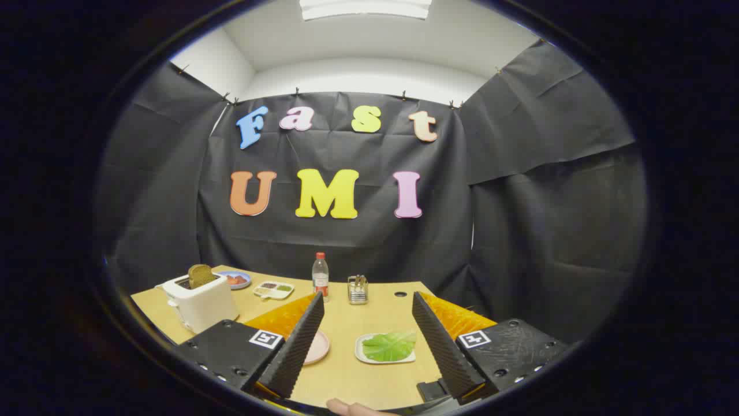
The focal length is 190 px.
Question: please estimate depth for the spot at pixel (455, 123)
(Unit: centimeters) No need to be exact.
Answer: approximately 111 centimeters

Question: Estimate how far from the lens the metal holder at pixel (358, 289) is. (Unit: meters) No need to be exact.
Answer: approximately 0.65 meters

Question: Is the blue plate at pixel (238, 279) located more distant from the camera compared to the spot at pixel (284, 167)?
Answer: no

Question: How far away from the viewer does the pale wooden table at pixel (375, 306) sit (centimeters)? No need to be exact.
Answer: approximately 62 centimeters

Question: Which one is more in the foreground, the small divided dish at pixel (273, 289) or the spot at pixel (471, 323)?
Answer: the spot at pixel (471, 323)

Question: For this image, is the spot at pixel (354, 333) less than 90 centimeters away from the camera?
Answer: yes

